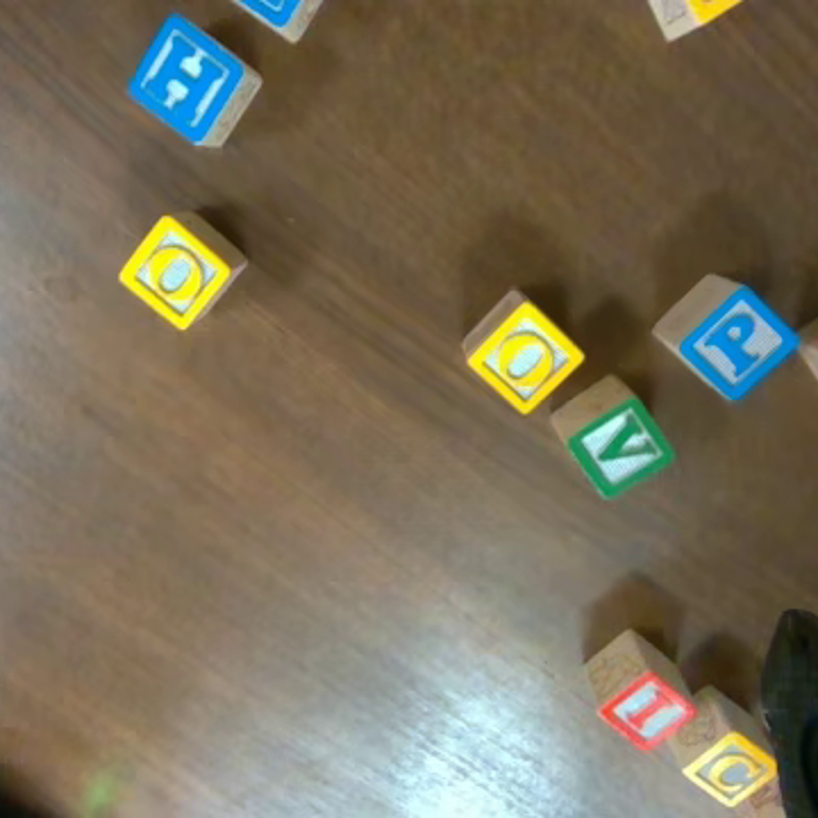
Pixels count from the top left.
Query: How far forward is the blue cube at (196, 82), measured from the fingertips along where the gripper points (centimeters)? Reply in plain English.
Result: 19.4 cm or so.
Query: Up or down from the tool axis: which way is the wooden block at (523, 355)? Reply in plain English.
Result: For pointing at the wooden block at (523, 355), the required vertical shift in the gripper's frame is down.
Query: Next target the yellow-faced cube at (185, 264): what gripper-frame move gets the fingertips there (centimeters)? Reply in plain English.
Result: Move the gripper 6.0 cm left, 0.3 cm up and 18.7 cm forward.
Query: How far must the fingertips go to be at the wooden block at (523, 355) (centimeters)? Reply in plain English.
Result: My estimate: 18.5 cm.
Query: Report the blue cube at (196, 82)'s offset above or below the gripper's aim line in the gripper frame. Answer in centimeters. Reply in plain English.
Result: For the arm to point straight at the blue cube at (196, 82), its up/down shift in the gripper's own frame is 6.2 cm up.
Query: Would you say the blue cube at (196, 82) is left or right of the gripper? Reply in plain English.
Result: I'm going with left.
